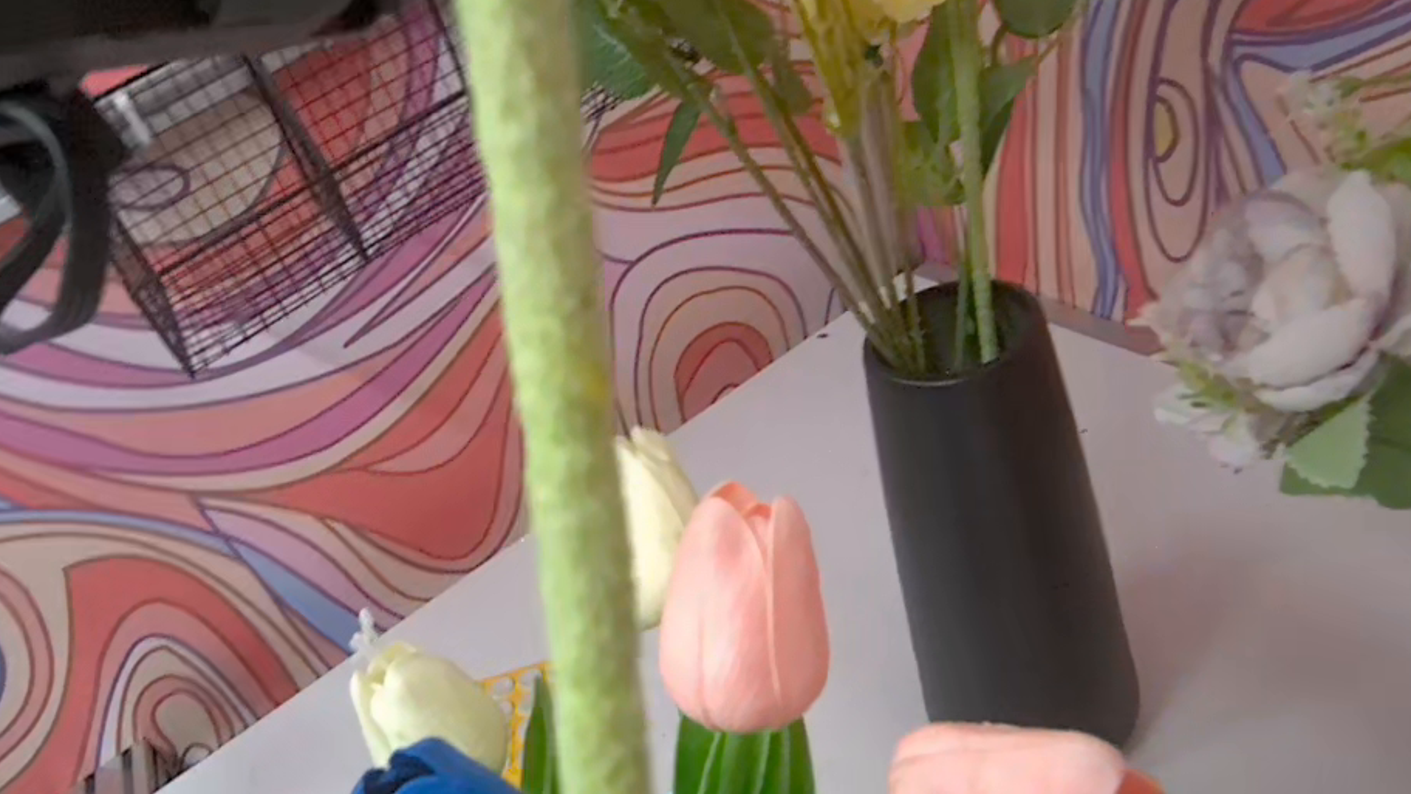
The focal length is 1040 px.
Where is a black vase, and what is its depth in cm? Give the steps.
Position in the image: (997, 519)
Edges: (893, 546), (1096, 504)
Size in the image = sqrt((1096 - 893)^2 + (546 - 504)^2) = 207 px
Physical size ≈ 8.4 cm
Depth = focal length * physical size / size in the image = 1040 * 8.4 / 207 = 42.2 cm
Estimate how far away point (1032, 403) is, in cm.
40.3
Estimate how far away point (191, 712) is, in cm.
79.9
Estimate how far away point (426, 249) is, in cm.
76.0
